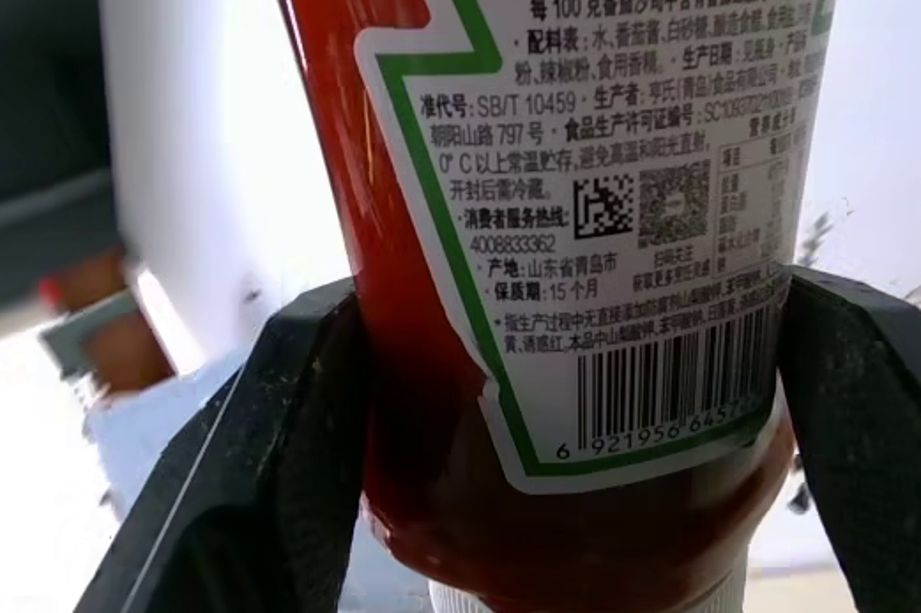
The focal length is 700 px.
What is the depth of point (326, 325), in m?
0.076
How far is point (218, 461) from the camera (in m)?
0.061
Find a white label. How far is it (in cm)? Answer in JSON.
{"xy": [596, 113], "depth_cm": 6.1}
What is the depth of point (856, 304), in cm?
7.6
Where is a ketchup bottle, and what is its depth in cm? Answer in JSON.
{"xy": [561, 7], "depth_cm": 5.8}
